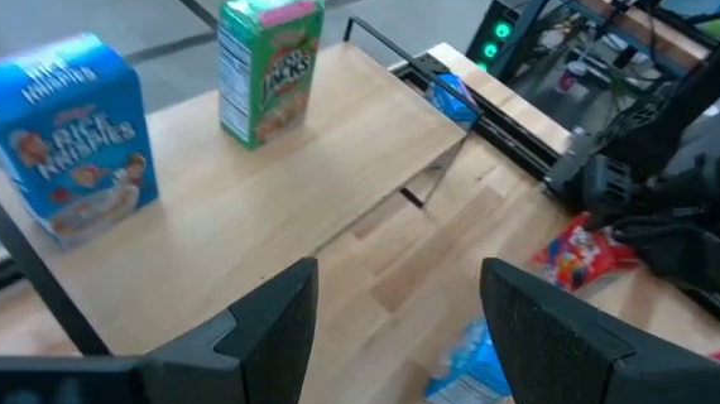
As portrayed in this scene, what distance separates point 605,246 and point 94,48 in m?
0.503

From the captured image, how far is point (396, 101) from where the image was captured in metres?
0.476

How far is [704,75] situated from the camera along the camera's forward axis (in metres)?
0.466

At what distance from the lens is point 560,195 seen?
2.152 ft

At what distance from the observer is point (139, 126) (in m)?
0.262

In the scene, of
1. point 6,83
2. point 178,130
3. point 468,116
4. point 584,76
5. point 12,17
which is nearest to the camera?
point 6,83

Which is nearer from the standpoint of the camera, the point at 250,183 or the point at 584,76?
the point at 250,183

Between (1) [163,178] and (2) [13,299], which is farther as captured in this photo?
(2) [13,299]

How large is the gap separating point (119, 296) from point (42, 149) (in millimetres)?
106

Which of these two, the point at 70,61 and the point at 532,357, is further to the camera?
the point at 70,61

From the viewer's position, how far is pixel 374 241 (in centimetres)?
53.2

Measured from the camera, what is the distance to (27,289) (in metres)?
0.396

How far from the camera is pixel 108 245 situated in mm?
291

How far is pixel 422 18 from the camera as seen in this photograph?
2775mm

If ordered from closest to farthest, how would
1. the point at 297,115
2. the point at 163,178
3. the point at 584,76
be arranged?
the point at 163,178
the point at 297,115
the point at 584,76

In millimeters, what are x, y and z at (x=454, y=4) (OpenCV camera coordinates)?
(700, -1470, 3029)

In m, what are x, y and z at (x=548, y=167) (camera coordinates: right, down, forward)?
(0.326, -0.060, 0.699)

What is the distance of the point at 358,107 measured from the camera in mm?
452

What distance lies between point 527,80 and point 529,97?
0.172 metres

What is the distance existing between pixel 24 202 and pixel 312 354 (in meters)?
0.284

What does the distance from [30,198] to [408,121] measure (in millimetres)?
342

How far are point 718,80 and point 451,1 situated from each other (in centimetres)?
293.6

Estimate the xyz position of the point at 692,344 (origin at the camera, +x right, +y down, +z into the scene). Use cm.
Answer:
(47.1, 20.1, 56.1)
